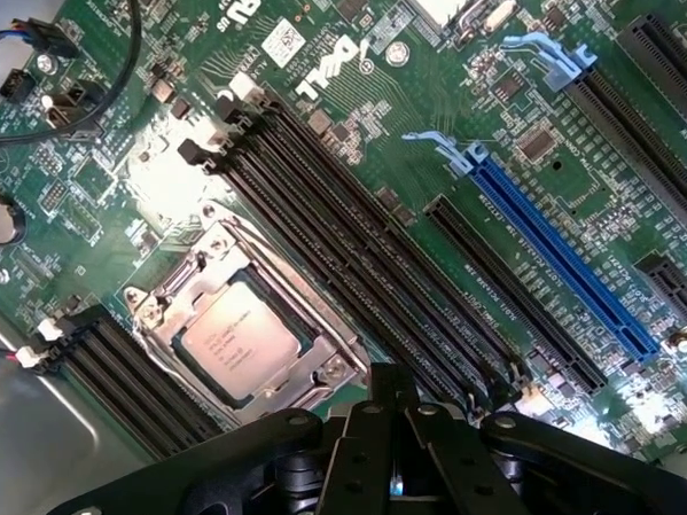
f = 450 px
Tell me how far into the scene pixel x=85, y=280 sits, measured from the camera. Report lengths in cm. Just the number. 20.6
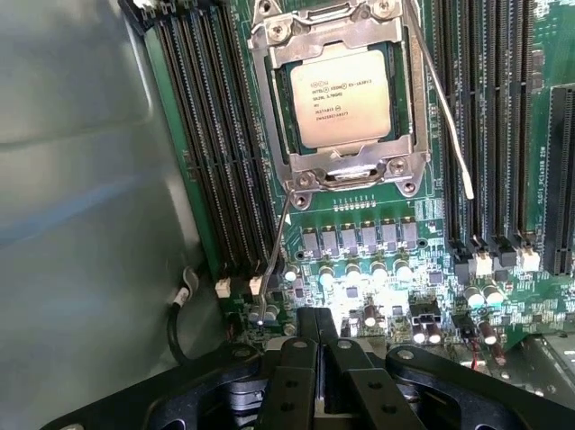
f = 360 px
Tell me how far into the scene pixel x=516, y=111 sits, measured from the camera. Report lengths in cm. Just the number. 15.7
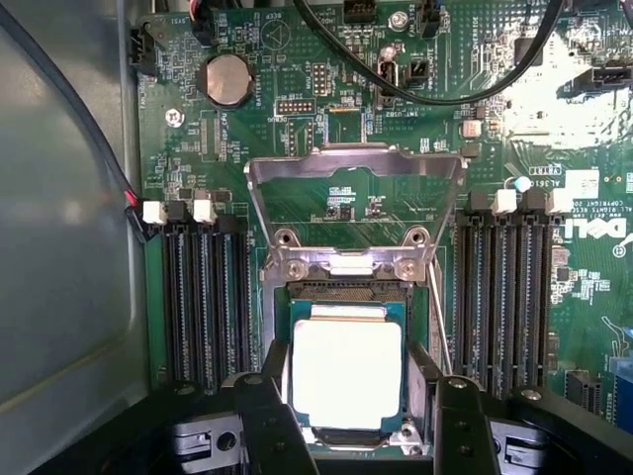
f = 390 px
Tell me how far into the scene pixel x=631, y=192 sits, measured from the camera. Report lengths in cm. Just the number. 15.7
